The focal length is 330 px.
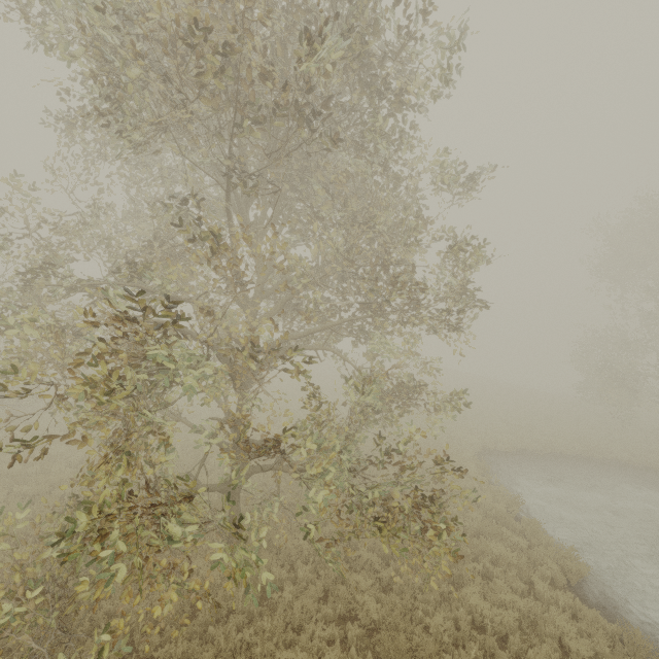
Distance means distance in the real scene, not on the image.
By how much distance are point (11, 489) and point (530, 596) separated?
15.9 m

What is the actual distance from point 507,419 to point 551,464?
5.95 m

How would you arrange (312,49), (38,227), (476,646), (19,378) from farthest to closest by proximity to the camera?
1. (38,227)
2. (476,646)
3. (312,49)
4. (19,378)

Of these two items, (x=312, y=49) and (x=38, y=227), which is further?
(x=38, y=227)

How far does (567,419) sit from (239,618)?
27155mm

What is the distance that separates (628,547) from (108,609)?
1566cm

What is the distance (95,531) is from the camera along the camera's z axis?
11.6 ft

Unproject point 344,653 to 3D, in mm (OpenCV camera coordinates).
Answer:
(285, 6189, 6297)

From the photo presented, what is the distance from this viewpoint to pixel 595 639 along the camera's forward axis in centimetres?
709

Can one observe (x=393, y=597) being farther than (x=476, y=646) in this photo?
Yes

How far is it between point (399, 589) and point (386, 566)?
64cm

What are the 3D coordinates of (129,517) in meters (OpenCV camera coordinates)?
(-2.64, 2.48, 4.34)

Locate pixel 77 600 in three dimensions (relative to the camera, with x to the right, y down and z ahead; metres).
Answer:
(-5.06, 5.45, 6.62)

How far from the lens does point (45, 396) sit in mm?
4219

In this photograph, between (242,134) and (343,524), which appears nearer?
(242,134)

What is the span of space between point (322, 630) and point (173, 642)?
3.02 m

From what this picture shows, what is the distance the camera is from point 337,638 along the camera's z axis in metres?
6.83

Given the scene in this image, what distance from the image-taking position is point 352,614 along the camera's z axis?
24.8 feet

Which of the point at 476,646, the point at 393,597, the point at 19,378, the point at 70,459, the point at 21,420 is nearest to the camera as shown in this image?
the point at 19,378

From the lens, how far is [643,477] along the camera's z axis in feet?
56.0

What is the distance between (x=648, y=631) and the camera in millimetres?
7980

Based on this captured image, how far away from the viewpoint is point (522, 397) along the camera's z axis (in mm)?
32031

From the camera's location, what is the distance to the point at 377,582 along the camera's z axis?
8.53 meters
